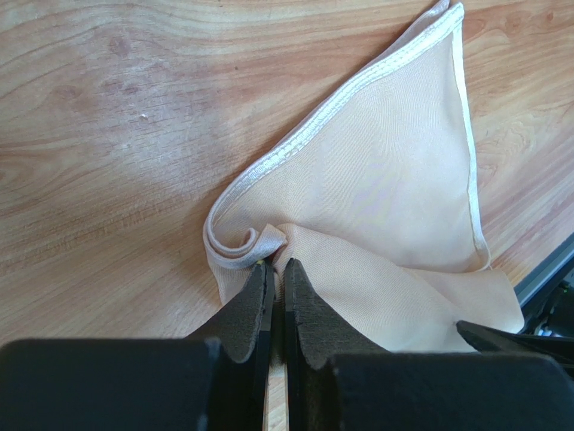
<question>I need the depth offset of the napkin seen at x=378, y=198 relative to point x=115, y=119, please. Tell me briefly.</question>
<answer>Something like 91 millimeters.</answer>
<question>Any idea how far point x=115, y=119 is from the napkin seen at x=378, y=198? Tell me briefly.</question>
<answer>133 millimeters or so.</answer>
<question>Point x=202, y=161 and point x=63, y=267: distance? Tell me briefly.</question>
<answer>Looks like 54 millimeters.</answer>
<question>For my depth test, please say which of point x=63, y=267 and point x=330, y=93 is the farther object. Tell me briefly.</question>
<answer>Farther: point x=330, y=93</answer>
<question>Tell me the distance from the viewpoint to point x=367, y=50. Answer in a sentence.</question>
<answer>The depth is 163 millimeters.</answer>
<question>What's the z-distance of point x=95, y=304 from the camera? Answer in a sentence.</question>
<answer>Its depth is about 125 millimeters.</answer>
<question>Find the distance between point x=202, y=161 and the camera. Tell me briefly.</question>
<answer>Close to 132 millimeters.</answer>
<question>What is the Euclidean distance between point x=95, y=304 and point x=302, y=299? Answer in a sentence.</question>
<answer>That's roughly 72 millimeters.</answer>
